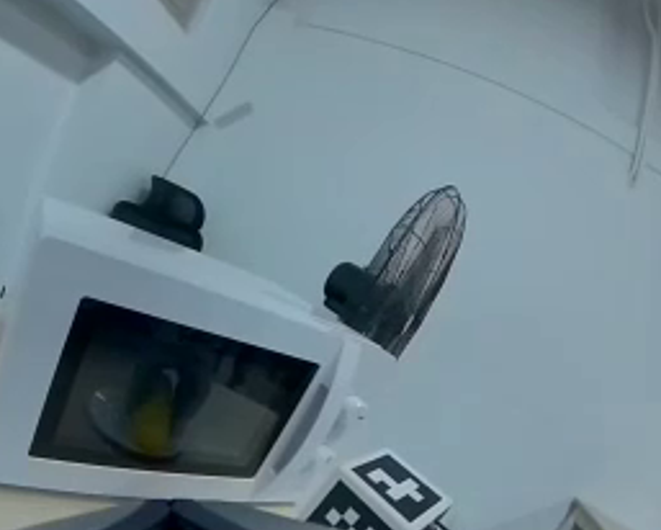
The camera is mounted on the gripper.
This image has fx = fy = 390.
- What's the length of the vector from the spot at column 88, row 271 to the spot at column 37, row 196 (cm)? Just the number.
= 113.0
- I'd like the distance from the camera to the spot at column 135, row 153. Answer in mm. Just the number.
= 1354
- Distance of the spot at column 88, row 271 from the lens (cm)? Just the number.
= 24.1
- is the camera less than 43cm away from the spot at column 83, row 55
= no
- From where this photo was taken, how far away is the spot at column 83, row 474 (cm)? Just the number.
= 27.9
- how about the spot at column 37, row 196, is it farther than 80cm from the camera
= yes
